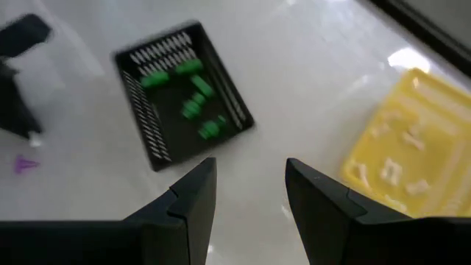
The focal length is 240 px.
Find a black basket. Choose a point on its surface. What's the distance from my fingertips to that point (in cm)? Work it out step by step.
Where the fingertips would meet: at (257, 171), depth ≈ 10.9 cm
Black basket: at (172, 140), depth ≈ 29.2 cm
Ahead = object depth - fingertip depth = 29.2 - 10.9 = 18.3 cm
Right of the fingertips ≈ -8.5 cm
Down from the fingertips ≈ -0.6 cm
Distance = √(ahead² + right² + down²) = √(18.3² + (-8.5)² + (-0.6)²) = 20.2 cm
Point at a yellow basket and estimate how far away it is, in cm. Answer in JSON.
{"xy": [406, 168], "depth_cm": 27.4}
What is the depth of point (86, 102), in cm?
31.4
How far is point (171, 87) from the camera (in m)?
0.32
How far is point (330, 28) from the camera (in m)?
0.35
